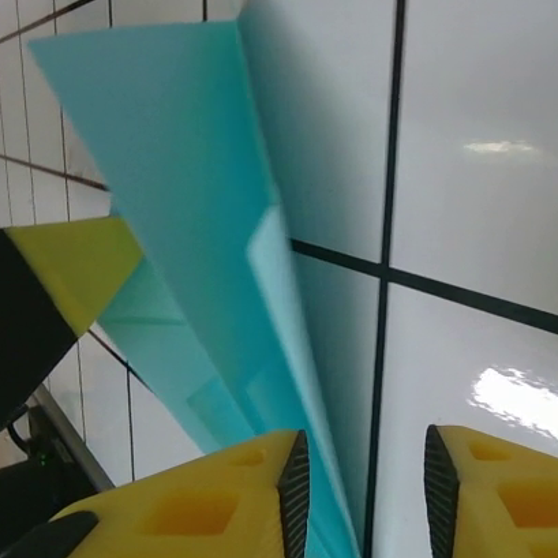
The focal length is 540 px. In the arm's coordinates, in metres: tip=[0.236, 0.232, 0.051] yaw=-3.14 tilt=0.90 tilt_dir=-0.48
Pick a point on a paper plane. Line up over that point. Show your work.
Paper plane: at (178, 197)
Where the gripper would land: (503, 397)
Offset right in the image ≈ -0.079 m
Offset up in the image ≈ 0.047 m
Image right, in the arm's axes = (cos(yaw), sin(yaw)) = (cos(-3.14), sin(-3.14)) = (-1.000, -0.002)
Image up, in the arm's axes = (-sin(yaw), cos(yaw)) = (0.002, -1.000)
Move = offset right × image right + offset up × image up = -0.079 × (-1.000, -0.002) + 0.047 × (0.002, -1.000) = (0.079, -0.047) m
New position = tip + move = (0.236, 0.232) + (0.079, -0.047) = (0.315, 0.185) m
Distance to move = √(0.079² + (-0.047)²) = 0.092 m
Lined up to begin with (within 0.02 m)? 0.092 ≥ 0.02, so no
